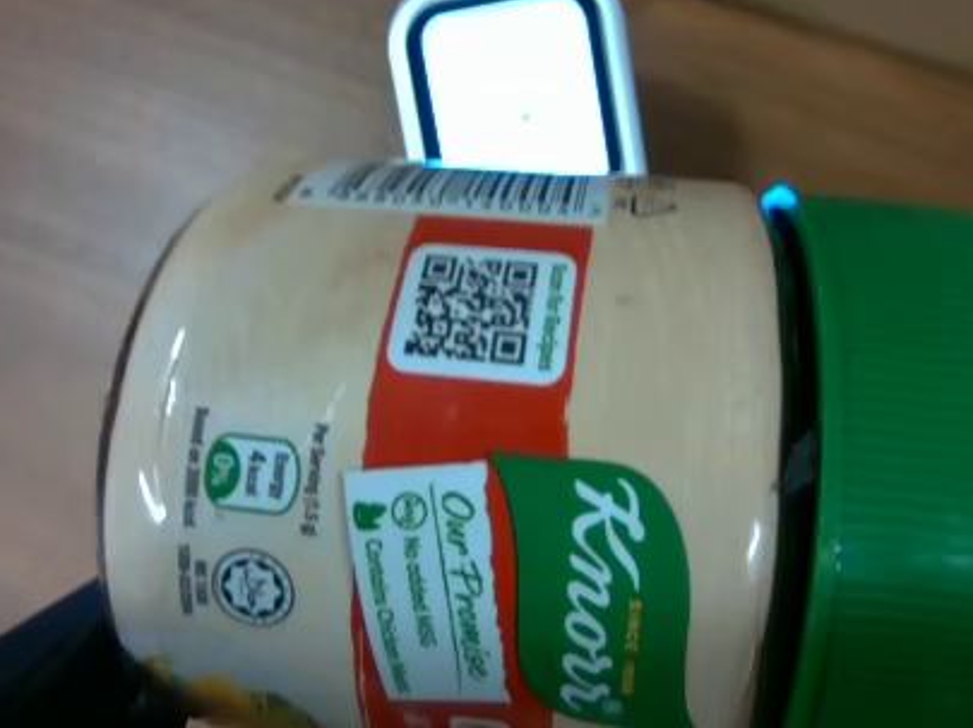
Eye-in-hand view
From the wrist camera view, how far is the jar at pixel x=592, y=450 from the fingertips?
(a) 2.9 in
(b) 0.9 in
(c) 1.6 in
(d) 5.2 in

(c)

